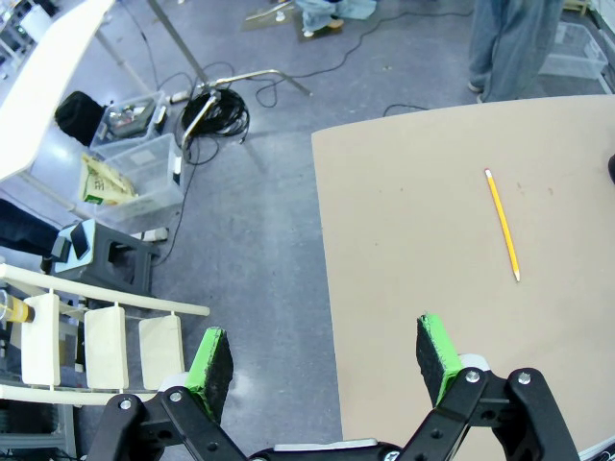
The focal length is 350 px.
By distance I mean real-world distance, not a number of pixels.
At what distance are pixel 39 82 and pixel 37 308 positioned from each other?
0.98 metres

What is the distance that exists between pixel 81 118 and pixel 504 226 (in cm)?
239.8

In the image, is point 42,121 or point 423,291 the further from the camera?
point 42,121

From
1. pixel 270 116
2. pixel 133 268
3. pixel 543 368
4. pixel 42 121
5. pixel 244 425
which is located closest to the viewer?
pixel 543 368

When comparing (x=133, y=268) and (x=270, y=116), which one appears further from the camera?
(x=270, y=116)

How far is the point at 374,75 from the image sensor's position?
172.0cm

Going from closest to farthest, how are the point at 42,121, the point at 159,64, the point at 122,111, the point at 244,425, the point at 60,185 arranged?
the point at 42,121 → the point at 244,425 → the point at 122,111 → the point at 60,185 → the point at 159,64

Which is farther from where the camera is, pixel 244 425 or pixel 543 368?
pixel 244 425

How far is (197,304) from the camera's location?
1489 mm

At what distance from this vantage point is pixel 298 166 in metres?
1.63

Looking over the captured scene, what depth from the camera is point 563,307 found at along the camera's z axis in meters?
0.39

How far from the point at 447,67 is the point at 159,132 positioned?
172.8cm

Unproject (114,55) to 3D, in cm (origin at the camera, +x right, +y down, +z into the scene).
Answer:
(-112.6, -105.3, 163.2)

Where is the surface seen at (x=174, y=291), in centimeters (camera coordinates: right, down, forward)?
(-62.2, 26.6, 154.3)

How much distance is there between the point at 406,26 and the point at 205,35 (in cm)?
148.4

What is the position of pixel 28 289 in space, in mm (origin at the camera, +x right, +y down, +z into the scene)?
(-946, 186, 903)

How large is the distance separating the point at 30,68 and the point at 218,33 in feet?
4.64

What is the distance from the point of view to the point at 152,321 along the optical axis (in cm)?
131.0

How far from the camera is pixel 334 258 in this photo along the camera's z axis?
19.73 inches

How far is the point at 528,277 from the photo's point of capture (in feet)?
1.38

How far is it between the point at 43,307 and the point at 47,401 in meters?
0.31

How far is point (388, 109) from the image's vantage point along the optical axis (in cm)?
161.9

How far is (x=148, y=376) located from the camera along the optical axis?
4.010ft
